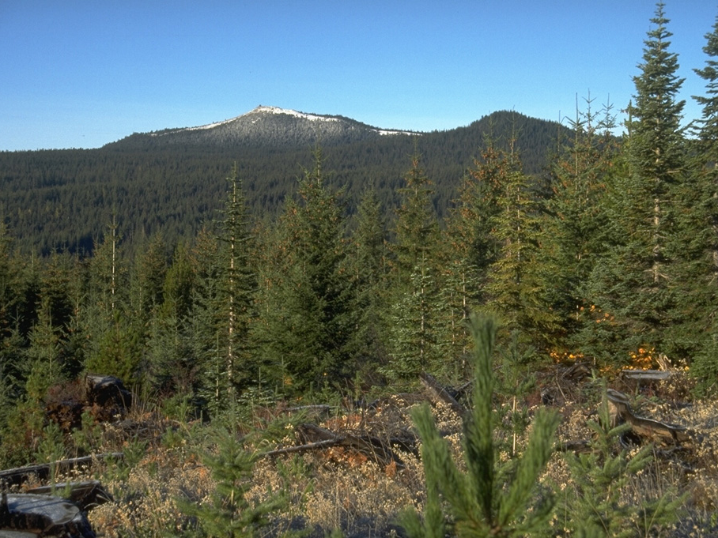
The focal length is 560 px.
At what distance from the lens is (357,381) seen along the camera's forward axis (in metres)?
7.80

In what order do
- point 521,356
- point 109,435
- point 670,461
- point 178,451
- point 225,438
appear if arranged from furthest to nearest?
point 109,435 → point 178,451 → point 670,461 → point 521,356 → point 225,438

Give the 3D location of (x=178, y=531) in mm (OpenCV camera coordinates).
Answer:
(-1033, 1501, 3197)

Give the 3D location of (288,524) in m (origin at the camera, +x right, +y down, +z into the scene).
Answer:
(-0.44, 1.59, 3.48)

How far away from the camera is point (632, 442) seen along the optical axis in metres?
5.39

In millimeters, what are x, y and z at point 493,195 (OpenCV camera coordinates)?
(5783, -3174, 24359)

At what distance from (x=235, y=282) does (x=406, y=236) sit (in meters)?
9.76

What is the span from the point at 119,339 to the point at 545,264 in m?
13.1

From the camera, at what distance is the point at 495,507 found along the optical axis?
1.35 m

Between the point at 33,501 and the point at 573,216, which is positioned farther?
the point at 573,216

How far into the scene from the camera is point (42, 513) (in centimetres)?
292

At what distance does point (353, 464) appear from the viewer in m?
4.95

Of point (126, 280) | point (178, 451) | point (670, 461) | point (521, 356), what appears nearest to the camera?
point (521, 356)

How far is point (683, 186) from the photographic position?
44.1 feet

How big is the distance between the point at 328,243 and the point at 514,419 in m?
17.6

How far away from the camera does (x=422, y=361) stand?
52.5 feet

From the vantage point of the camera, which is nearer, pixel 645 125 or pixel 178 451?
pixel 178 451

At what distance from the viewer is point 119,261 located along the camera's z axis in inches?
1951

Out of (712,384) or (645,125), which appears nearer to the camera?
(712,384)

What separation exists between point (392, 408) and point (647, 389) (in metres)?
4.48

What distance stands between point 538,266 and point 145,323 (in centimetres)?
3049

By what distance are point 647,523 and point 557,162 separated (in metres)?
24.3

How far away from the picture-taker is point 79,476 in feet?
16.3
